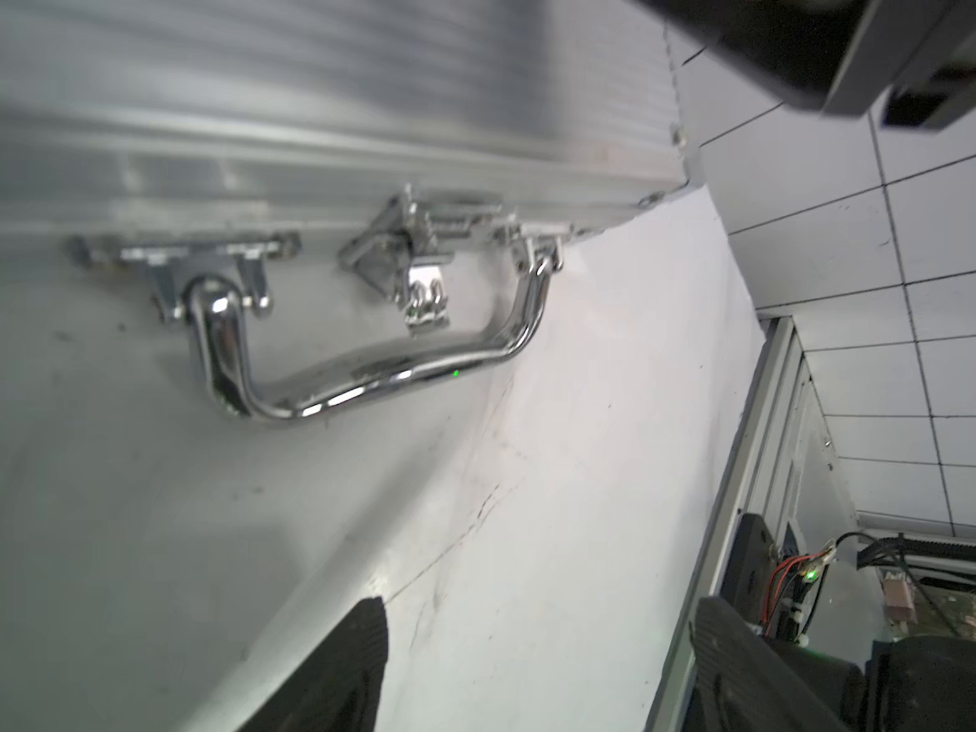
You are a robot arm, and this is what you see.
the chrome handle at 213,298 distance from fingertips (metres) ... 0.09
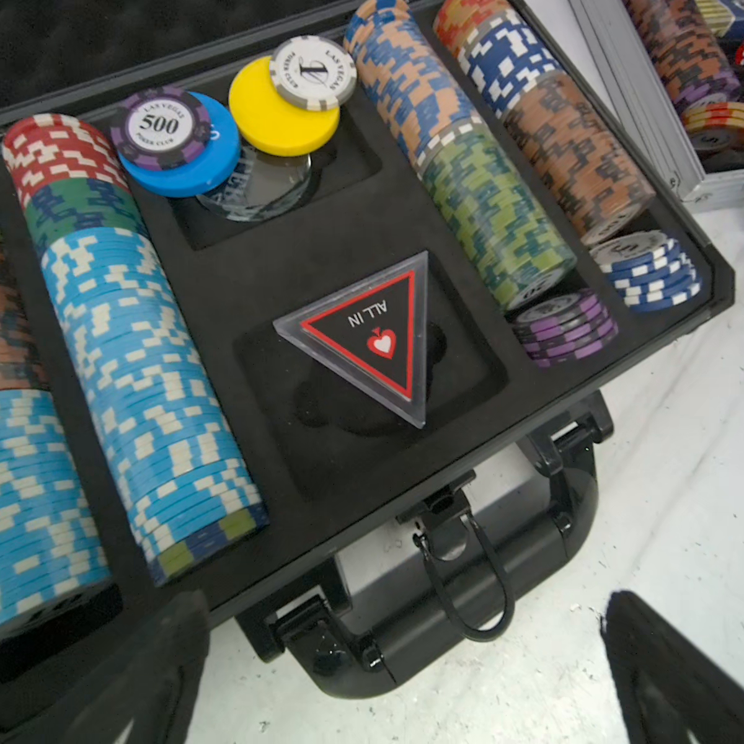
the smooth yellow disc distance from fingertips (metres) ... 0.18
